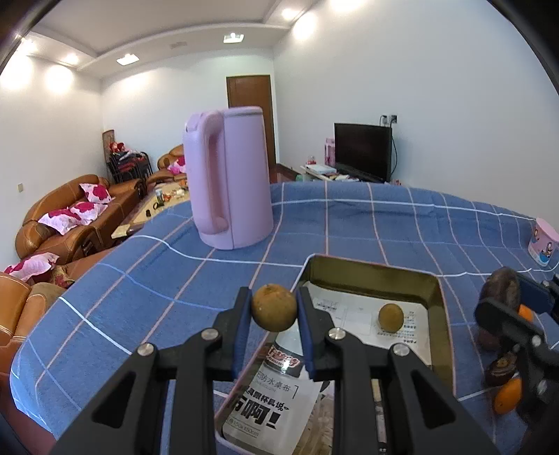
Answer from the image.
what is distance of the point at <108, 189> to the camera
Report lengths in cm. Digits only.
249.7

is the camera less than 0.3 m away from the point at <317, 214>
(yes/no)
no

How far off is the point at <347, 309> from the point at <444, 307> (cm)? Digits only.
10.5

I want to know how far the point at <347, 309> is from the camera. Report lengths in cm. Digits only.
21.2

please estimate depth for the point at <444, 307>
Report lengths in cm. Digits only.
13.9

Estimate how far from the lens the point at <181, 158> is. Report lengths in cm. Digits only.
306.4

